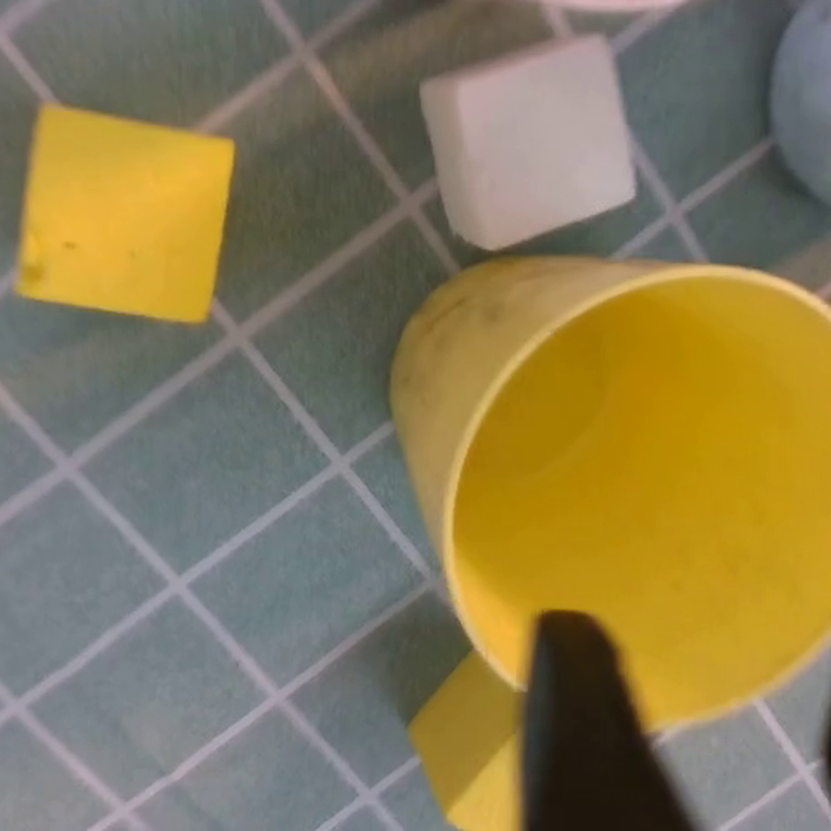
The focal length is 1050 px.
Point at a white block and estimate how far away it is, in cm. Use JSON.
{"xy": [530, 139], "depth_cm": 21.4}
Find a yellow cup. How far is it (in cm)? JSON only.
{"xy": [651, 485], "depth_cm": 22.2}
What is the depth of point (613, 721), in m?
0.09
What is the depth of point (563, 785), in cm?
8.1
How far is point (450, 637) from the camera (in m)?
0.27
